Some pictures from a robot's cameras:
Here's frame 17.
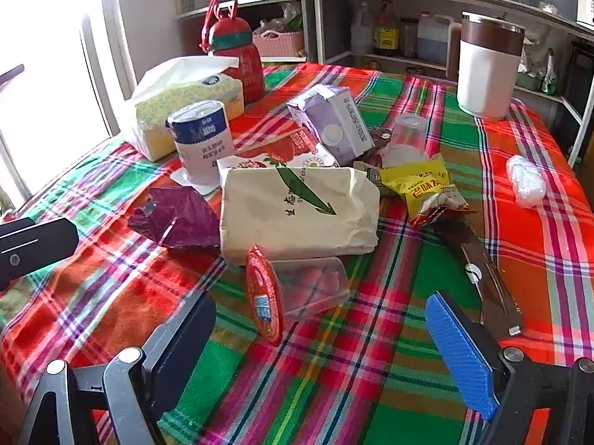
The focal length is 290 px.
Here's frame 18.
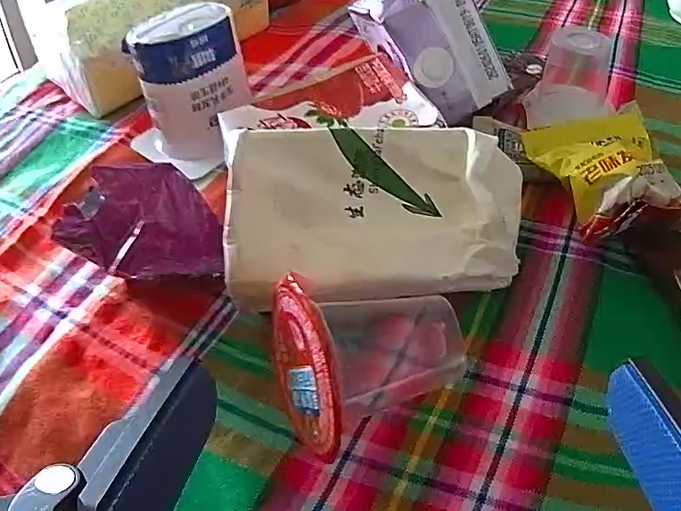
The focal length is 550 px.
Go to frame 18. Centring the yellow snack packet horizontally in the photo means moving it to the left.
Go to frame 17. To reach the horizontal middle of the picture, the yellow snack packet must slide left.
